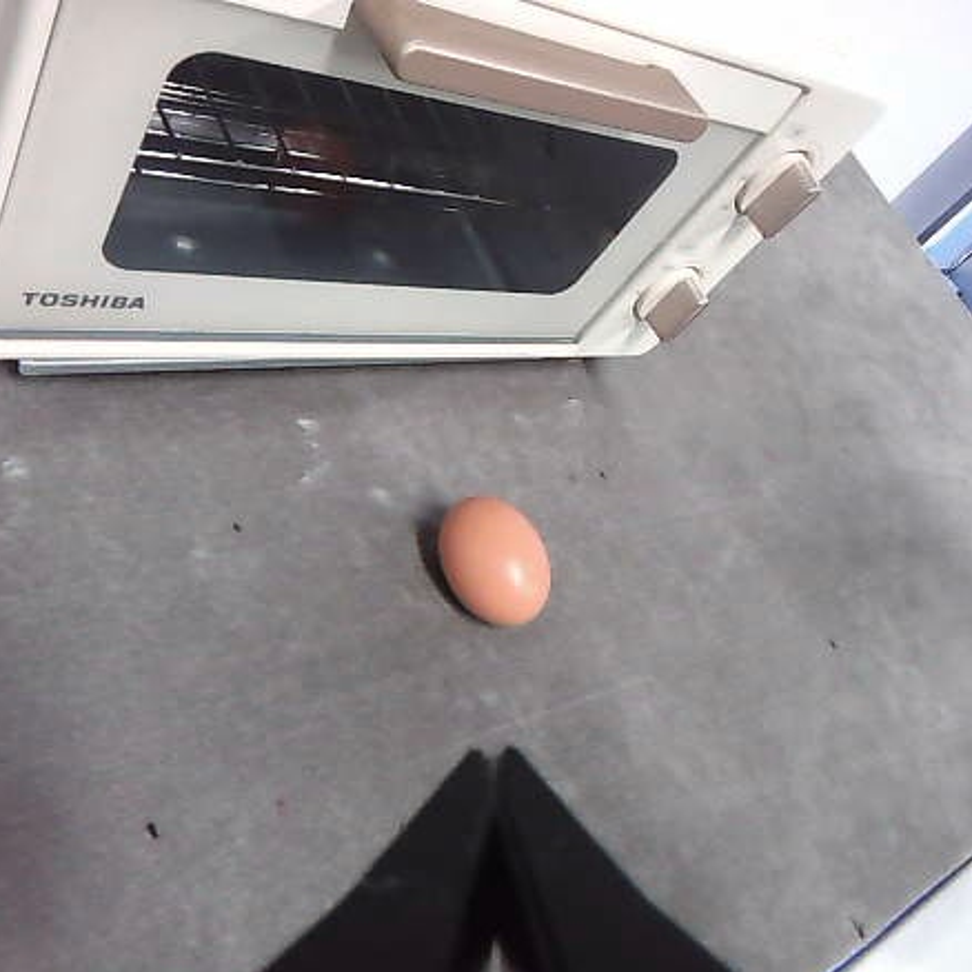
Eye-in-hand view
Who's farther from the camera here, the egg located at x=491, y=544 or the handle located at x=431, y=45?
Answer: egg
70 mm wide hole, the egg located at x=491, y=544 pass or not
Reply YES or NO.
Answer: YES
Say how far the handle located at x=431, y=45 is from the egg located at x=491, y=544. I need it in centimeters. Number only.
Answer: 20.4
